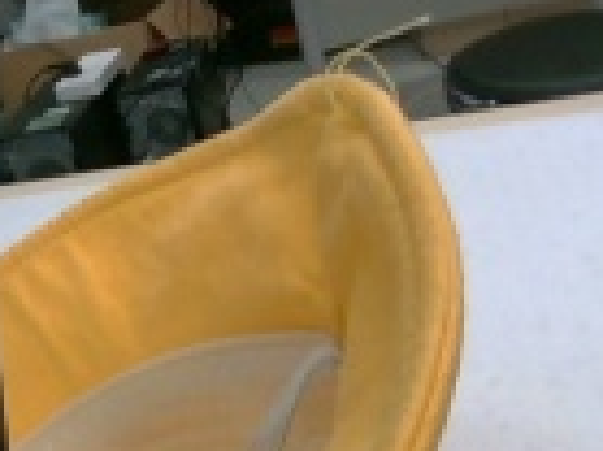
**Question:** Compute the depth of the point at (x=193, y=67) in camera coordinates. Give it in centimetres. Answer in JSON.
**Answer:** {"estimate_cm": 192.4}

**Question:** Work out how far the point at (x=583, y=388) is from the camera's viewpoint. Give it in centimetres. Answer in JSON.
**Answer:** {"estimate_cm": 27.4}

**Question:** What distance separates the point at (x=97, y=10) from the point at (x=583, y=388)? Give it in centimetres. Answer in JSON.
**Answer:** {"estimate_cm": 286.4}

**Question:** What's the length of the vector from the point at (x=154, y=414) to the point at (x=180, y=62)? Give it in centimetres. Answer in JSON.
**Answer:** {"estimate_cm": 181.4}

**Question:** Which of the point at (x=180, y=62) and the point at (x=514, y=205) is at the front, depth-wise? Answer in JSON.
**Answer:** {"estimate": "point at (x=514, y=205)"}

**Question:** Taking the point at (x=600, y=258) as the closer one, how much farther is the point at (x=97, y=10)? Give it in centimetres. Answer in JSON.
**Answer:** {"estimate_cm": 261.6}

